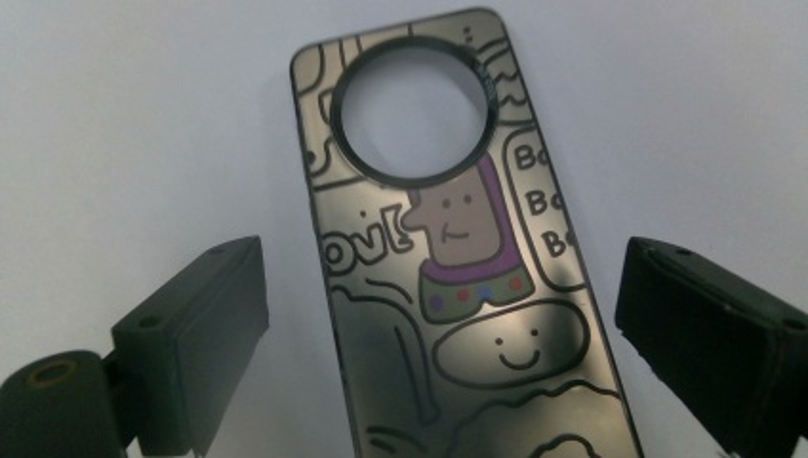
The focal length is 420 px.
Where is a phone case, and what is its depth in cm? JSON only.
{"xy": [479, 365], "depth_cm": 11.9}
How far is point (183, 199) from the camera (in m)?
0.147
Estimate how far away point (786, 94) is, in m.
0.140
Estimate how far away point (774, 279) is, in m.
0.128
